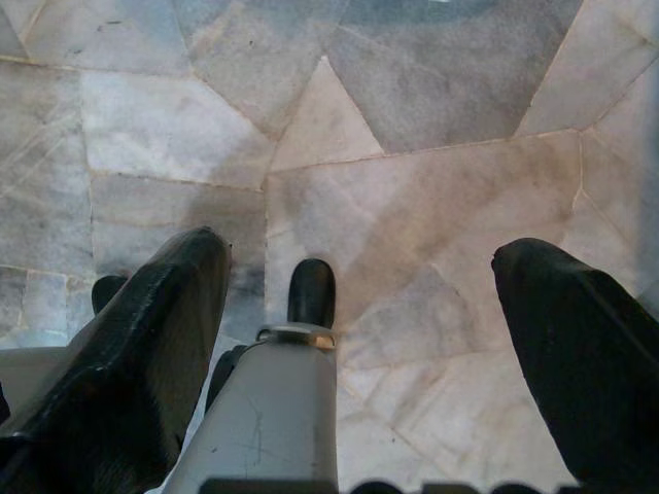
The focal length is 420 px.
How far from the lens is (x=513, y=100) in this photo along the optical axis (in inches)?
25.49

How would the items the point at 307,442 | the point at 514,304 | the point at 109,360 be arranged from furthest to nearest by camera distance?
the point at 307,442 → the point at 514,304 → the point at 109,360

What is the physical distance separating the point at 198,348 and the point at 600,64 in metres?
0.788

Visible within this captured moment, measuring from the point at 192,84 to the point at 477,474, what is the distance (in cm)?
76.8

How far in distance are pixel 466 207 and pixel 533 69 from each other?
23.9cm

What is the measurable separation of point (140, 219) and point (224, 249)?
0.618 meters

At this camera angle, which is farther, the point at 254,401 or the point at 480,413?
the point at 480,413

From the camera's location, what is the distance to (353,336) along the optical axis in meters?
0.663

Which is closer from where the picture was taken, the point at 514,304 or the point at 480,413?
the point at 514,304

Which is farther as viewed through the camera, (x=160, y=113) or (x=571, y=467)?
(x=160, y=113)

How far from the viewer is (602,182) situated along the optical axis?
2.160 ft

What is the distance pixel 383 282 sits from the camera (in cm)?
65.7

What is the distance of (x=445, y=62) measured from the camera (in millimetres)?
643

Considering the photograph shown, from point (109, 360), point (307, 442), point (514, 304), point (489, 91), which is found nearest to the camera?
point (109, 360)

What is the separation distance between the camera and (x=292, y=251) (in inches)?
25.70

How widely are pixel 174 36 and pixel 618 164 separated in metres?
0.726

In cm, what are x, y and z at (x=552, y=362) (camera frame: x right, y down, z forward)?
(4.3, 2.3, 7.9)

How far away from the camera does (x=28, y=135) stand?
64.8cm

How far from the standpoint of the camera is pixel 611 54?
2.134 ft

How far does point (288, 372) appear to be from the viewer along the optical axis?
0.237 m

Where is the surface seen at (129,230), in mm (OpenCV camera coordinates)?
(-314, -22, 651)

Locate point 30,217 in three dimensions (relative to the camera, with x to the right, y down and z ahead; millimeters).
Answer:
(-470, -42, 651)

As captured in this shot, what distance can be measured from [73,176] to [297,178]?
350 mm
